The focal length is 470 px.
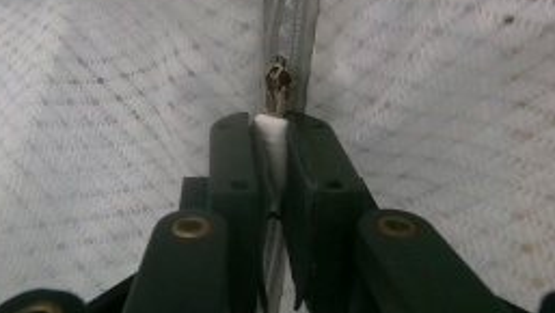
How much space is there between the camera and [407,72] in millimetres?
104

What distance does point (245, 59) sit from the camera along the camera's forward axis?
113 millimetres

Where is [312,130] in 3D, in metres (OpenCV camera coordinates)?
(0.007, -0.005, 0.095)

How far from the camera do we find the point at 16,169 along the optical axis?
133mm

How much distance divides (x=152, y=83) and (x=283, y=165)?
0.05 m

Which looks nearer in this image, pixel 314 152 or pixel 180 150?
pixel 314 152

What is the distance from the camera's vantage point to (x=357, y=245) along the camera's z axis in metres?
0.07

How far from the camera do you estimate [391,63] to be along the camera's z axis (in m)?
0.10

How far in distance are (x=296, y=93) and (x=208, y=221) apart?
0.05 metres

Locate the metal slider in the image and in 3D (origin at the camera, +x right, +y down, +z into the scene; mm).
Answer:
(279, 80), at (0, -17, 106)

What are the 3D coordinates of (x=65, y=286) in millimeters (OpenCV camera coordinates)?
(-54, 33, 117)

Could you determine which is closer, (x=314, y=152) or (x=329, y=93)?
(x=314, y=152)

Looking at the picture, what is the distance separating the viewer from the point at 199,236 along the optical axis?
0.221 ft

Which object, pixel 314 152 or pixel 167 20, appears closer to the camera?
pixel 314 152

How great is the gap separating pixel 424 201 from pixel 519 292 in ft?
0.08

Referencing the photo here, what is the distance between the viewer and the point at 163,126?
12.0 centimetres

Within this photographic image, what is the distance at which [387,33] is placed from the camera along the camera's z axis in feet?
0.34

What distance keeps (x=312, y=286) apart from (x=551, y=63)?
0.07 metres
